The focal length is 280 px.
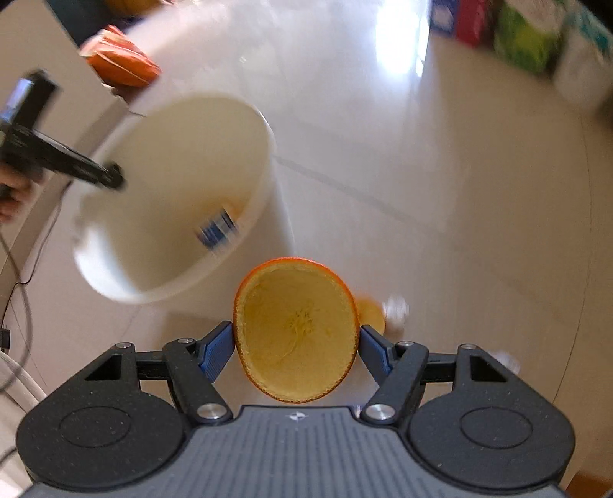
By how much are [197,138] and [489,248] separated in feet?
1.71

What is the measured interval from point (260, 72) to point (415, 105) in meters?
0.44

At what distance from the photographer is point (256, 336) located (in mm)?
123

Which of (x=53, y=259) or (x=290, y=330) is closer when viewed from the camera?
(x=290, y=330)

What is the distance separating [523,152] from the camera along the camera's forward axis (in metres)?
0.49

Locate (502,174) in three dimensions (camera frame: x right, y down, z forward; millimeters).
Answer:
(451, -184, 479)

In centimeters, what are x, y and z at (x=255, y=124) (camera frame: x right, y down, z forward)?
(-4.3, -14.5, 28.2)

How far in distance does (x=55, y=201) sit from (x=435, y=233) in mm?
1086

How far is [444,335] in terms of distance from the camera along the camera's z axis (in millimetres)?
407

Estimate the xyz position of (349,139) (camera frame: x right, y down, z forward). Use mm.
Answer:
(114, -253, 560)

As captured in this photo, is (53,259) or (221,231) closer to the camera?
(221,231)

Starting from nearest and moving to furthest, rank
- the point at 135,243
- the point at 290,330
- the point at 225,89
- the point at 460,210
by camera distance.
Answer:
the point at 290,330, the point at 135,243, the point at 460,210, the point at 225,89

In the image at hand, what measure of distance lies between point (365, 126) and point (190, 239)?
0.43m

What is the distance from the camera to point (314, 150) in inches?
22.13

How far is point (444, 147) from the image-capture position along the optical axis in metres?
0.52

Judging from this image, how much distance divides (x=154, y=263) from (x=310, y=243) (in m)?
0.26

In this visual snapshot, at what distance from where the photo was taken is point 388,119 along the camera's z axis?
0.56 m

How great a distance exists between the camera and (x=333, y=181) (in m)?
0.53

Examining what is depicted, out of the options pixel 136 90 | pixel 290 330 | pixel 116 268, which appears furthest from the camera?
pixel 136 90

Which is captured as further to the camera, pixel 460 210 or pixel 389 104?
pixel 389 104

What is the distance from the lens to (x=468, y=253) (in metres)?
0.44

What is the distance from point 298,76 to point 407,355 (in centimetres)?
78.0

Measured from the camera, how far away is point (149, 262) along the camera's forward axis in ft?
1.26
